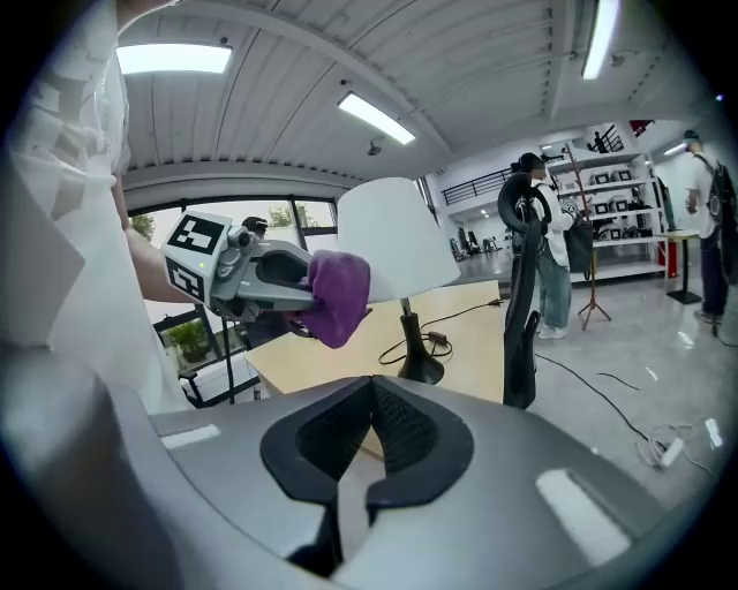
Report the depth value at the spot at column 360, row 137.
2094 mm
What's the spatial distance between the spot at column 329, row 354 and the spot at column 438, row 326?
369 mm
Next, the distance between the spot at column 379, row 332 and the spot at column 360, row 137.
2835 mm
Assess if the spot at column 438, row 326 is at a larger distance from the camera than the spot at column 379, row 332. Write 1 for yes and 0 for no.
0
